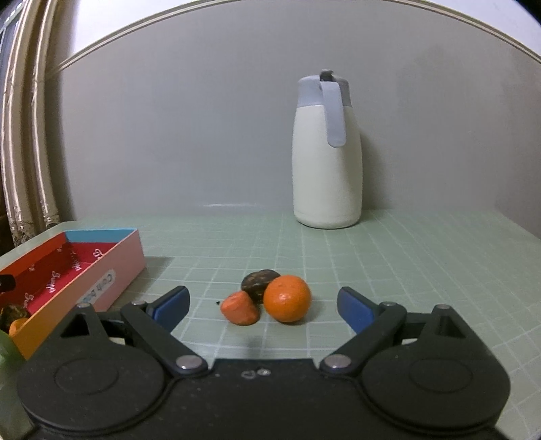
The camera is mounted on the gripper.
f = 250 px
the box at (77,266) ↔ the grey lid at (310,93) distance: 482 millimeters
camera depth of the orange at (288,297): 204 millimeters
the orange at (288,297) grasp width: 41 millimeters
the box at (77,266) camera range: 330 millimeters
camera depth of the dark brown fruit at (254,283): 242 millimeters
